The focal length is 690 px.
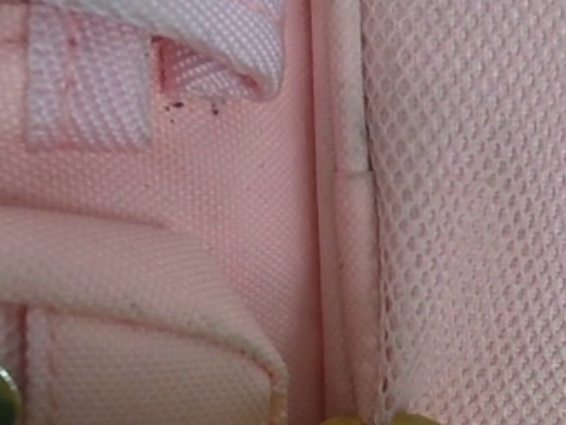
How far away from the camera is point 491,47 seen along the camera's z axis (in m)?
0.09

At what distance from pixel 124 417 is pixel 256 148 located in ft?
0.12

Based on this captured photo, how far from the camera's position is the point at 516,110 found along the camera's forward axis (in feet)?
0.29

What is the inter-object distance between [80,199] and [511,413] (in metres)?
0.06

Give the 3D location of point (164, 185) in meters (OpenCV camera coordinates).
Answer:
(-0.014, -0.003, 0.082)

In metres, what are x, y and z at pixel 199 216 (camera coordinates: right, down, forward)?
(-0.010, 0.001, 0.084)

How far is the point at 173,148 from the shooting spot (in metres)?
0.08

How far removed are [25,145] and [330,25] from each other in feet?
0.13

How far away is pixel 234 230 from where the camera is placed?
8.7cm

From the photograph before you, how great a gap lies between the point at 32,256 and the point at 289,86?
0.04 m

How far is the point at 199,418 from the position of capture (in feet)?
0.25

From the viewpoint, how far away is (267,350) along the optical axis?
0.08m

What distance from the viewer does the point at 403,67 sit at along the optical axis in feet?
0.28

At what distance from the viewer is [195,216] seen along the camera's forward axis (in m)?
0.08

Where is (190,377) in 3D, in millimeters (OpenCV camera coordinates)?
(-10, 18, 76)

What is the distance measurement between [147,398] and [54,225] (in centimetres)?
2.0

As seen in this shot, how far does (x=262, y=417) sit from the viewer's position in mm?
80
